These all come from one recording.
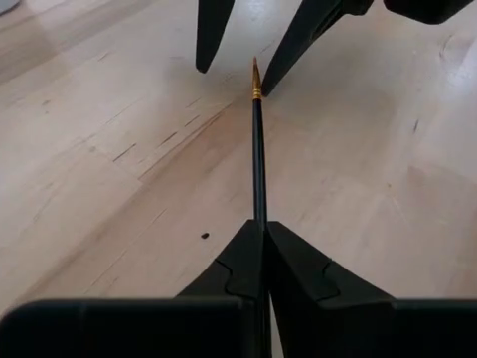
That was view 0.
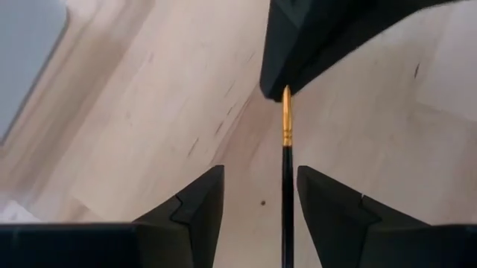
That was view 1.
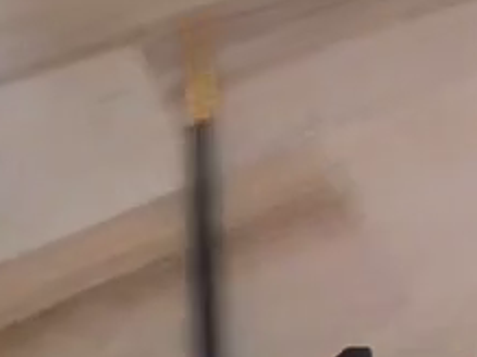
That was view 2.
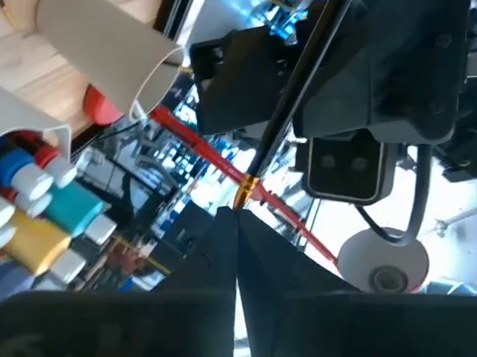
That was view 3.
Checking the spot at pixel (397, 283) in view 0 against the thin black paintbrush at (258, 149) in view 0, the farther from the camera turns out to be the thin black paintbrush at (258, 149) in view 0.
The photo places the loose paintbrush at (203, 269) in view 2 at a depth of 0.15 m.
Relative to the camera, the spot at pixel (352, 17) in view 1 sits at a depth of 0.07 m.
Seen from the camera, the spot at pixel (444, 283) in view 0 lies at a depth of 0.12 m.
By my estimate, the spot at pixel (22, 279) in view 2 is 0.15 m from the camera.
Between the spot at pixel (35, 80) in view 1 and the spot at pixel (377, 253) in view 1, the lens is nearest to the spot at pixel (377, 253) in view 1.
